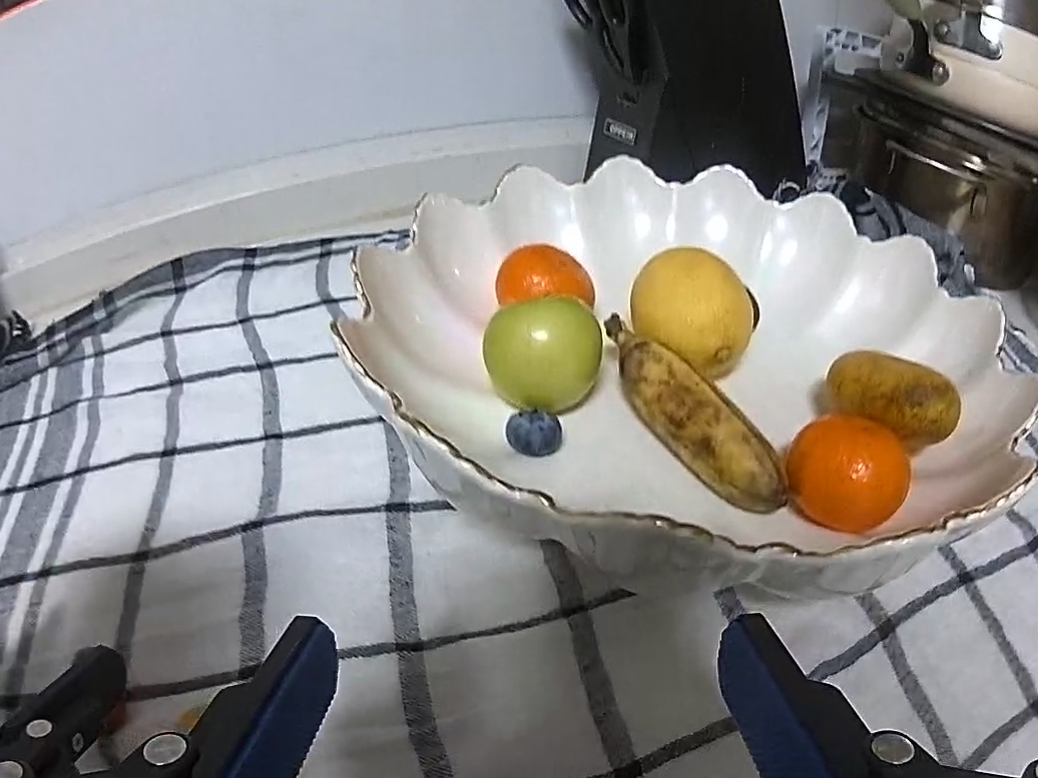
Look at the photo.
Question: In the camera image, which way should you move to go from the blueberry toward the brownish oval fruit at pixel (895, 397), right or left?
Answer: Right.

Question: After releasing the blueberry, which way in the camera image should the wrist move to get to the brownish oval fruit at pixel (895, 397), right or left?
Answer: Right.

Question: Which of the image's two halves, right or left, should you print if you want the spotted banana out of the print?
Answer: Left.

